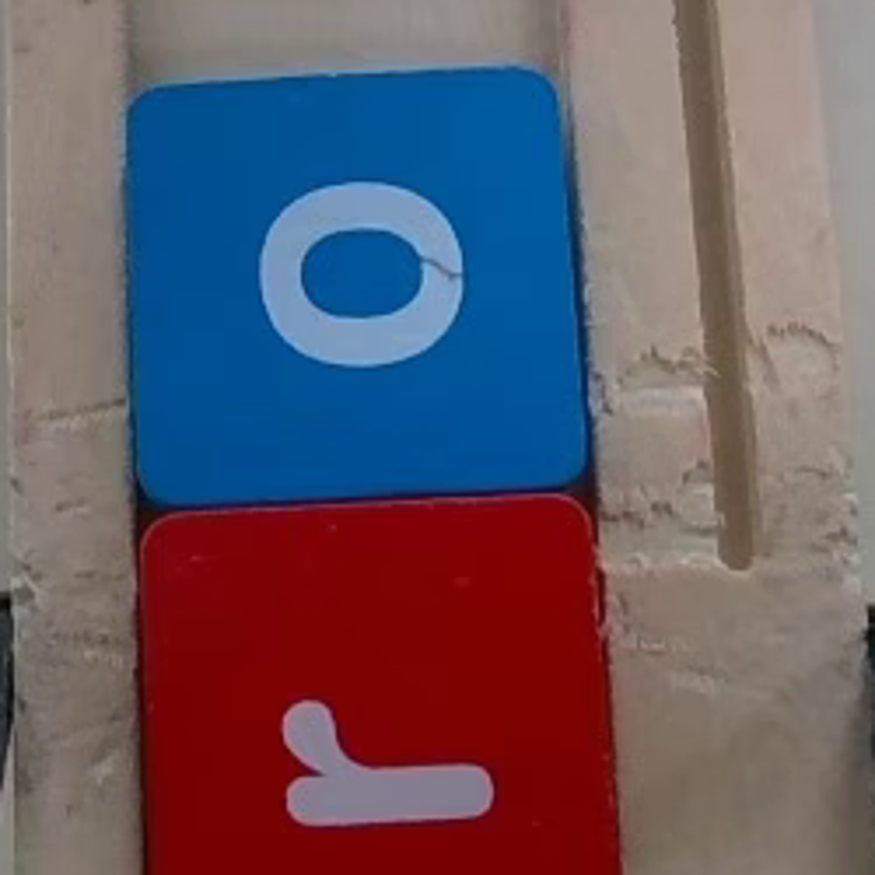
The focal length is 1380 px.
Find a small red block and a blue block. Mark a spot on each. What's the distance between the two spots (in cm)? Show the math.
Small red block: at (379, 754), depth ≈ 9.6 cm
Blue block: at (348, 239), depth ≈ 10.1 cm
Difference across the image ≈ 3.7 cm
Depth difference = 10.1 - 9.6 = 0.5 cm
Distance = sqrt(difference across the image^2 + depth difference^2) = sqrt(3.7^2 + 0.5^2) = 3.7 cm
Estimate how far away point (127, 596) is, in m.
0.101
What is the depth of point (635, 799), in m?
0.102
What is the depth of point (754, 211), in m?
0.107
